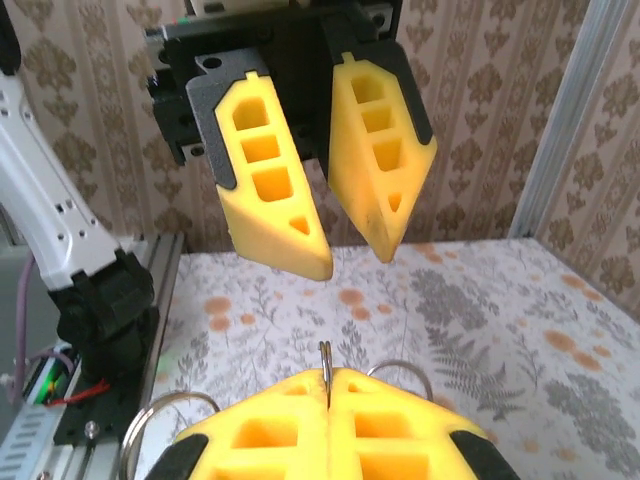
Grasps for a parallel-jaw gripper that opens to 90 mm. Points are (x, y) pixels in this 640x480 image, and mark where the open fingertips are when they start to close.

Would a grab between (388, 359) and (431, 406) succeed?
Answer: Yes

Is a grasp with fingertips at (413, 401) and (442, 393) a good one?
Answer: Yes

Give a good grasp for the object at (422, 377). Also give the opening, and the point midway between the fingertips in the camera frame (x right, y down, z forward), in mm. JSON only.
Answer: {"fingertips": [[402, 387], [410, 360]], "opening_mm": 45, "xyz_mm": [104, 165, 482]}

